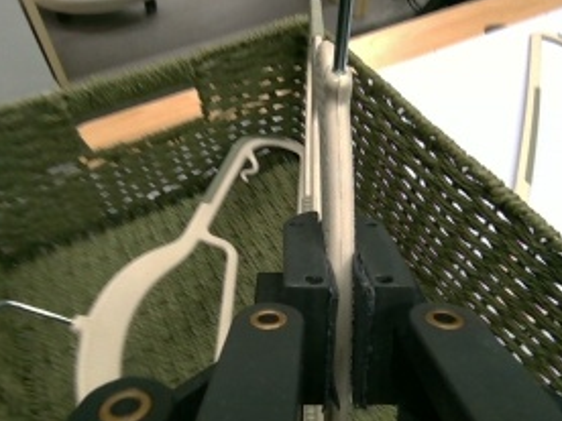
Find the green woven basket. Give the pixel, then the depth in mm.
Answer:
[506,255], 225 mm

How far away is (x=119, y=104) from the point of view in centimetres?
27.8

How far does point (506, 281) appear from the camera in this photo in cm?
23.2

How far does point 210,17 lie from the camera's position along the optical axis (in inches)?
69.64

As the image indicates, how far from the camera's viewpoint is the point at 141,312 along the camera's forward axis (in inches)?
11.57

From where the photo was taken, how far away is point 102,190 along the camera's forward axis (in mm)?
315

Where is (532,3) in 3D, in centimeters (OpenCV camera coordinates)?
(36.2, -29.9, 63.7)

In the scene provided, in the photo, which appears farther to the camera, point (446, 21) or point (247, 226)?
point (446, 21)

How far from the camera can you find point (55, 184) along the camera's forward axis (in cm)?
29.3

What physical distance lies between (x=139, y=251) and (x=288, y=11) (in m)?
1.710

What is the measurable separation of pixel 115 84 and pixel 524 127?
37.1 cm

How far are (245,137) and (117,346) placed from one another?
20.6 cm

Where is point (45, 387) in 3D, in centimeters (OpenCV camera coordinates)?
(-14.2, 10.7, 26.2)

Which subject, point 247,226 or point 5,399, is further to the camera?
point 247,226

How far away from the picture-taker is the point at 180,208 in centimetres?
34.8

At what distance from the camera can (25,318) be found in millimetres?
290

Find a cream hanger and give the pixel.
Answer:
(334, 163)

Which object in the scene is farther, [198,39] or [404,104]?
[198,39]

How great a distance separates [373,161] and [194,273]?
0.147 meters
